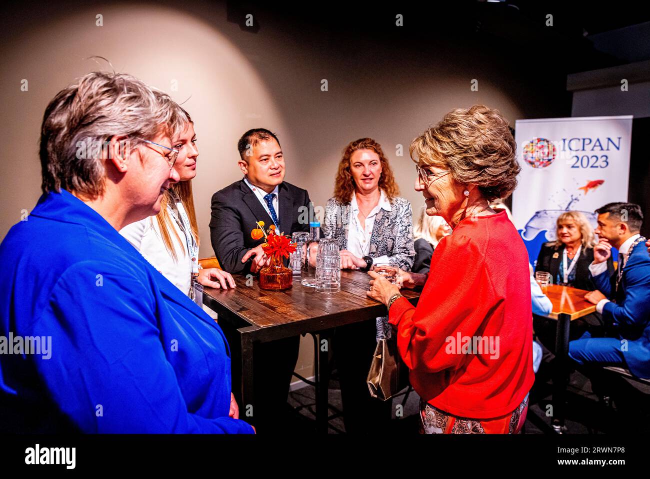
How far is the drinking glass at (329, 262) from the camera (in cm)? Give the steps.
Opposite edges: (328, 238), (327, 293)
True size ≈ 25.1 cm
Apparent size = √((328 - 327)² + (293 - 238)²) = 55 px
Focal length ≈ 400 px
Depth = focal length · true size / apparent size = 400 · 25.1 / 55 = 182.5 cm
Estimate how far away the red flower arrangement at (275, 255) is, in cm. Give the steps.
Opposite edges: (263, 221), (273, 291)
True size ≈ 31.4 cm
Apparent size = √((273 - 263)² + (291 - 221)²) = 71 px
Depth = focal length · true size / apparent size = 400 · 31.4 / 71 = 176.9 cm
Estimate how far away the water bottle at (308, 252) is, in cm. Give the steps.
Opposite edges: (313, 221), (307, 286)
True size ≈ 35.4 cm
Apparent size = √((313 - 307)² + (286 - 221)²) = 65 px
Depth = focal length · true size / apparent size = 400 · 35.4 / 65 = 217.8 cm
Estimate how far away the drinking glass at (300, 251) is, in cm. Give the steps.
Opposite edges: (300, 231), (297, 275)
True size ≈ 22.6 cm
Apparent size = √((300 - 297)² + (275 - 231)²) = 44 px
Depth = focal length · true size / apparent size = 400 · 22.6 / 44 = 205.5 cm
